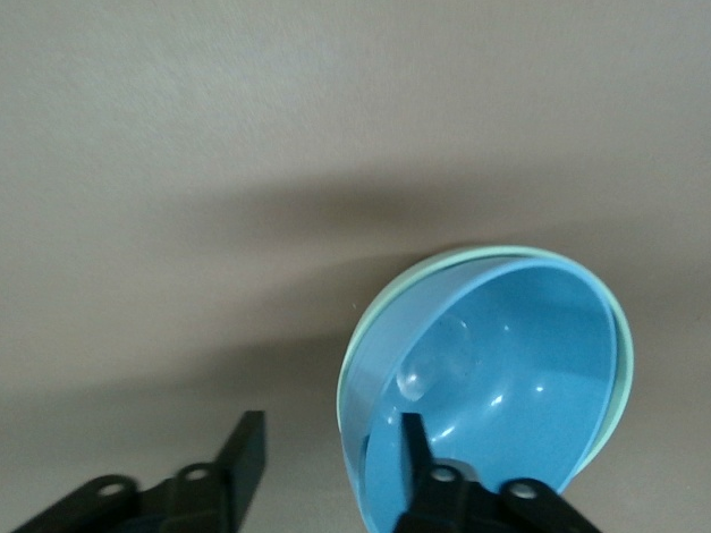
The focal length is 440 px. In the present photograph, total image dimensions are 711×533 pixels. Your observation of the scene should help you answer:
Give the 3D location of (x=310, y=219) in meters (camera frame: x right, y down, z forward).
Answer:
(-0.022, -0.023, 0.216)

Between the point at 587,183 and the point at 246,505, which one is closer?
the point at 246,505

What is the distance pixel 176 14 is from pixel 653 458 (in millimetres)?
371

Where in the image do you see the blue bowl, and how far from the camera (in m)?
(514, 366), 0.226 m

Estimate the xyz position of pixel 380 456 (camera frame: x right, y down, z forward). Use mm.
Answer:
(11, 86, 197)

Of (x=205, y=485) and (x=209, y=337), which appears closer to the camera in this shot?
(x=205, y=485)

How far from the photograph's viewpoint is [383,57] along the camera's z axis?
7.85 inches

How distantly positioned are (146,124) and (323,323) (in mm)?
126

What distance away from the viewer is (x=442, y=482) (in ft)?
0.364

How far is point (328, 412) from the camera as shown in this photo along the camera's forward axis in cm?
24.7

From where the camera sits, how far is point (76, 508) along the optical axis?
100mm

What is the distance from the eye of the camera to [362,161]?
0.211 metres

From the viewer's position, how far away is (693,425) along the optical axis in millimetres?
278

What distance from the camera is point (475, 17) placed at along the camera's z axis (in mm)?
198

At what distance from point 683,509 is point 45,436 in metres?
0.404

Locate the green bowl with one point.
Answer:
(480, 253)

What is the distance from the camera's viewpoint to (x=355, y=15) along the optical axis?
193mm

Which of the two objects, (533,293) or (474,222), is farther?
(474,222)

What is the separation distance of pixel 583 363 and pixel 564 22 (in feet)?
0.525
